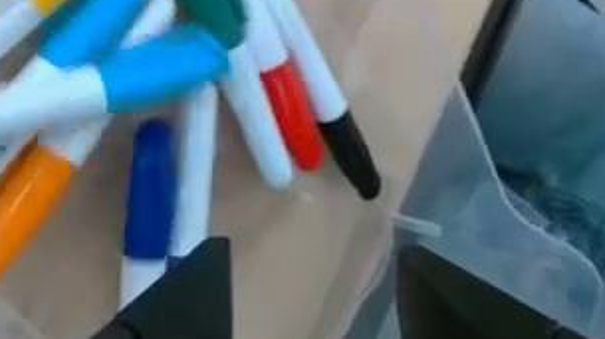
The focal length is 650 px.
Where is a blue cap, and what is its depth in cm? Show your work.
Pixel: (151, 183)
Edges: (147, 257), (158, 119)
Span in pixels = √((158 − 147)² + (257 − 119)²) = 138 px
Physical span ≈ 3.8 cm
Depth = focal length × physical span / span in pixels = 650 × 3.8 / 138 = 17.9 cm
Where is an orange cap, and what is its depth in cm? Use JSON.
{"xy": [10, 213], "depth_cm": 14.7}
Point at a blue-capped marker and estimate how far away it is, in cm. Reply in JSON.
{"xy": [151, 72], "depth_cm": 15.3}
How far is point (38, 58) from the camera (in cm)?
14.7
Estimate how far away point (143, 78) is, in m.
0.152
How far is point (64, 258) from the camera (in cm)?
17.6
